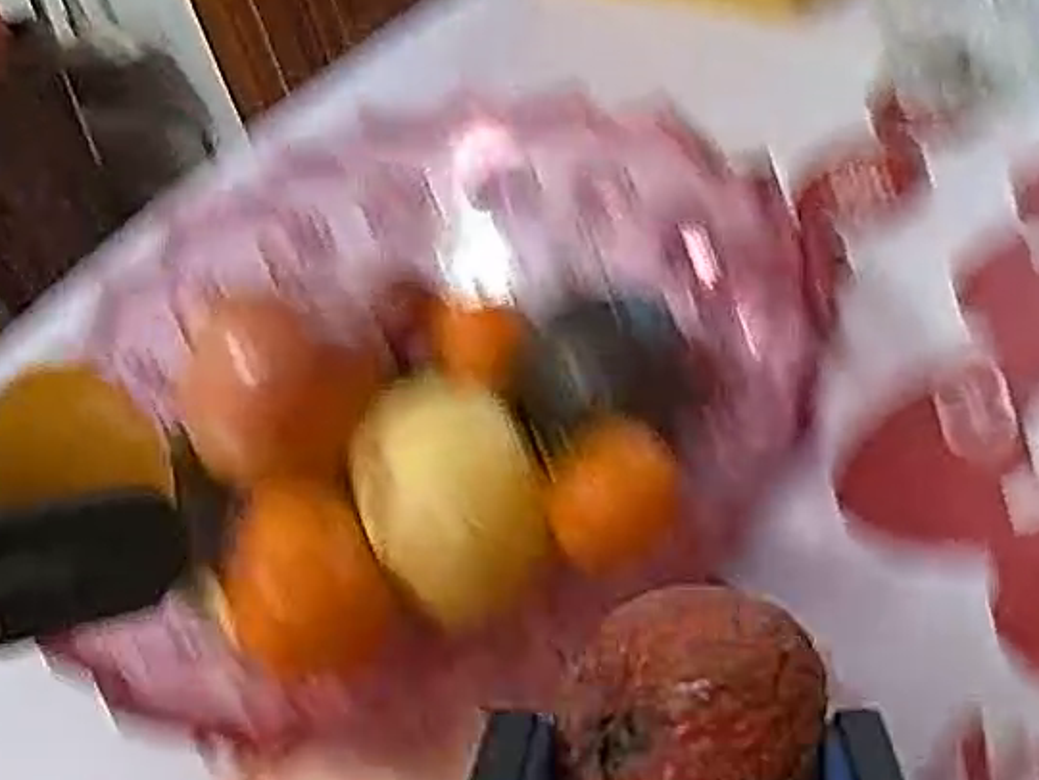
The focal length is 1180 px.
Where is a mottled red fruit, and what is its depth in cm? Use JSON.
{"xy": [694, 713], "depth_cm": 10.9}
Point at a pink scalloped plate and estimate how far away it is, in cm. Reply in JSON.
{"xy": [534, 202], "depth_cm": 43.9}
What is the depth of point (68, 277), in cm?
134.5
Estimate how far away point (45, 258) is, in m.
1.31
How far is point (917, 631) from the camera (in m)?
0.34
